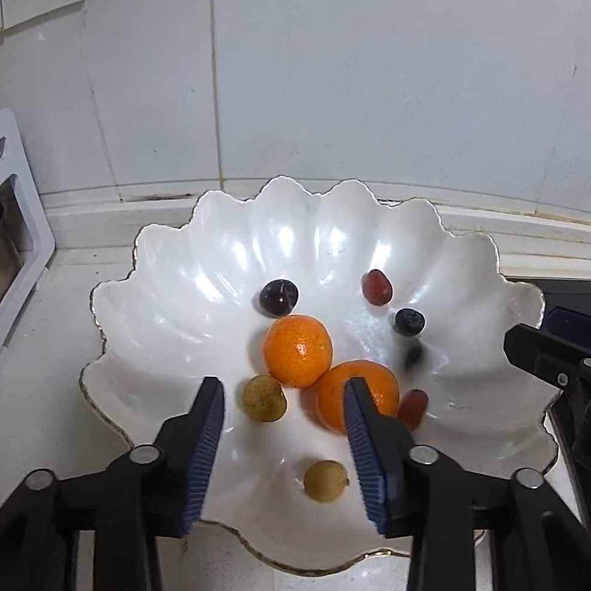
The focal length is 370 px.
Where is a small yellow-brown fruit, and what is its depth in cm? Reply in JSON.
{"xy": [262, 397], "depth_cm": 19.7}
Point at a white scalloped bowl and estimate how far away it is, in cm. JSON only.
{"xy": [183, 319], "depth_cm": 24.2}
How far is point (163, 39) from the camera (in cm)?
22.7
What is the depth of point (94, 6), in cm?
19.7
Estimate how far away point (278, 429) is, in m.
0.207
